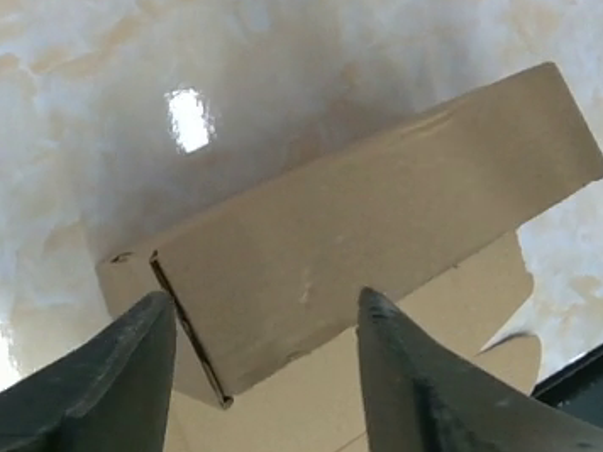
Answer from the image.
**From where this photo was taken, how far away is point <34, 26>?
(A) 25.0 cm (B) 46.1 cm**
(A)

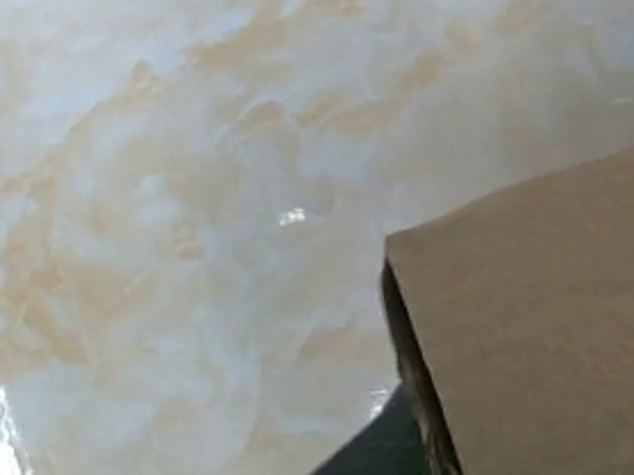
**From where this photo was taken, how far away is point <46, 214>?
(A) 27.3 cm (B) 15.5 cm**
(A)

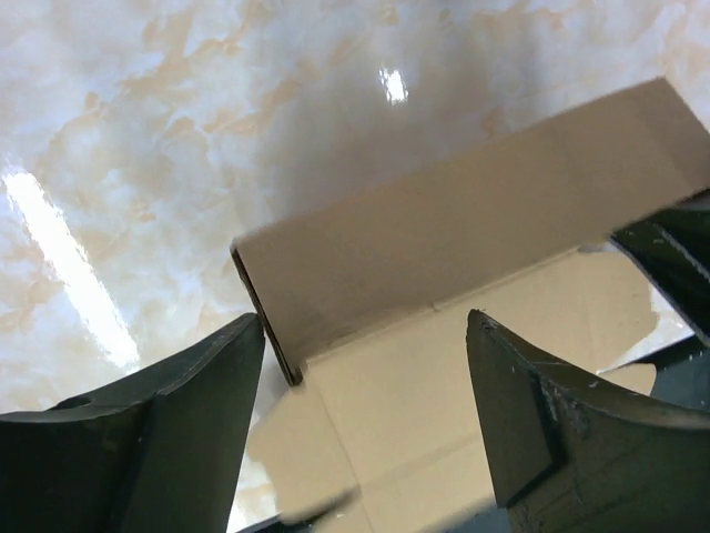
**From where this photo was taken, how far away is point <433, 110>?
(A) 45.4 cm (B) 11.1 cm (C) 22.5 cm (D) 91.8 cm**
(C)

